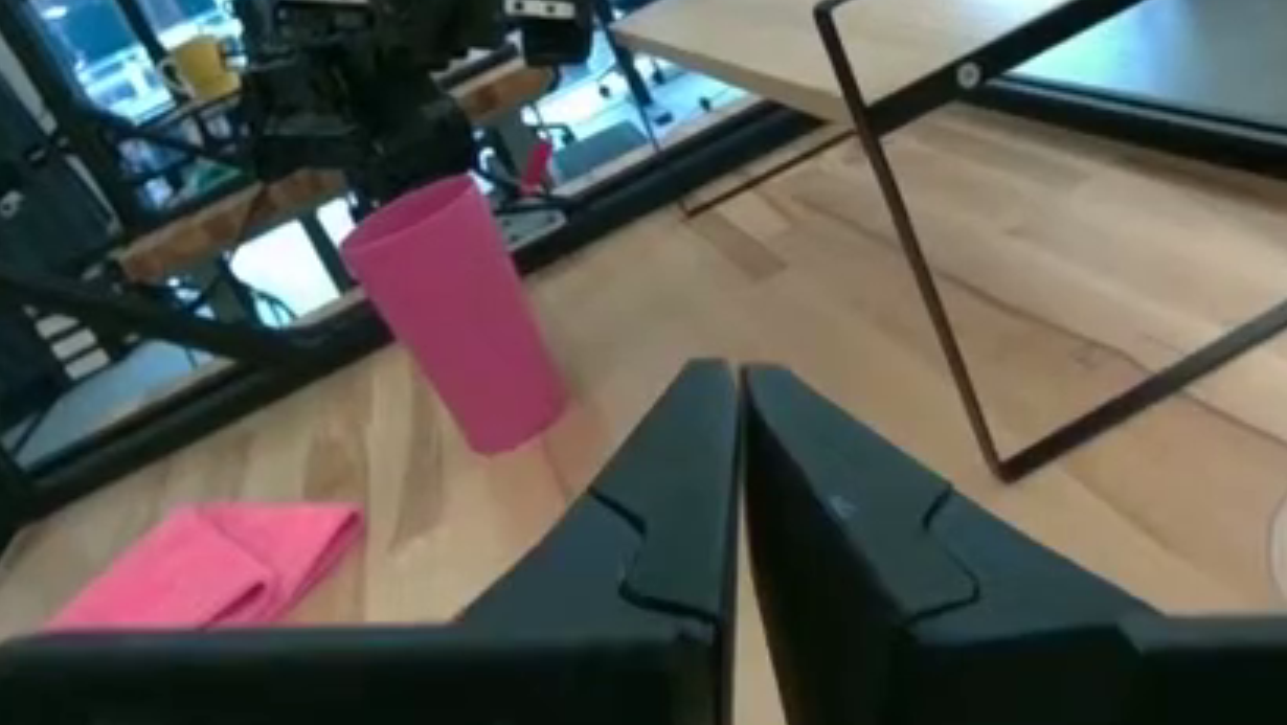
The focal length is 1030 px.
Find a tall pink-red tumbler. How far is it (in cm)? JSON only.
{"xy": [425, 249], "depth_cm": 49.0}
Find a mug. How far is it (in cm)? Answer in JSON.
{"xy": [196, 70], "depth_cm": 199.0}
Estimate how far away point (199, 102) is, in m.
1.940
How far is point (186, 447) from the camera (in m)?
0.730
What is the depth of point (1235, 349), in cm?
37.4
